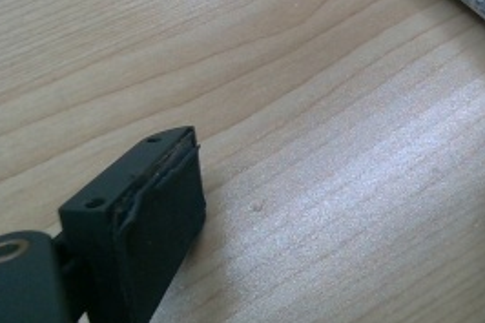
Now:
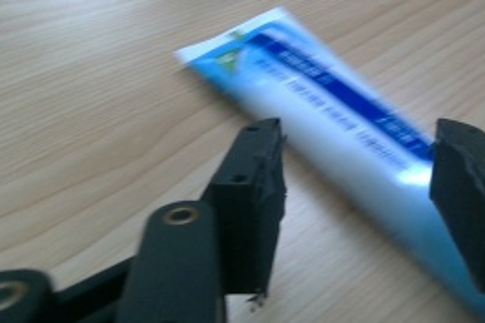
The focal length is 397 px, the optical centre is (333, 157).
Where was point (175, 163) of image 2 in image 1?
[342, 33]
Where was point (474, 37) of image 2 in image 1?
out of view
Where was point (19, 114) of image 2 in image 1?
out of view
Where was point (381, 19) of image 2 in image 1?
out of view
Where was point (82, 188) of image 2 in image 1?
[238, 54]
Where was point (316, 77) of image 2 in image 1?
out of view
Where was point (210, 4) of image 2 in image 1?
out of view
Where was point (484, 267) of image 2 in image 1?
on the gripper
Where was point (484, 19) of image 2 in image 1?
out of view
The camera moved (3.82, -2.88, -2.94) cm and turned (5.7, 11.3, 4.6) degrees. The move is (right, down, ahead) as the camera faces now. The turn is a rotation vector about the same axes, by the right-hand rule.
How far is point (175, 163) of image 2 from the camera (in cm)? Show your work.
Match in image 1: (342, 33)
Lens distortion: small
Corrected for the turn = (342, 33) rotated by (-5.7, -11.3, -4.6) degrees = (255, 76)
Disparity in y = 76 - 163 = -87 px
Pixels from centre = 76 - 157 = -81 px
Depth = (focal length × move down - pixels from centre × move ahead) / disparity = (397 × (-2.88) - (-81) × (-2.94)) / (-87) = (-1143.36 - 238.14) / (-87) = -1381.5 / (-87) = 15.9 cm
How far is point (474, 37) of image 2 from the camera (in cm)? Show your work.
Match in image 1: out of view, so can't triangulate
Depth by eye ≈ 22.8 cm
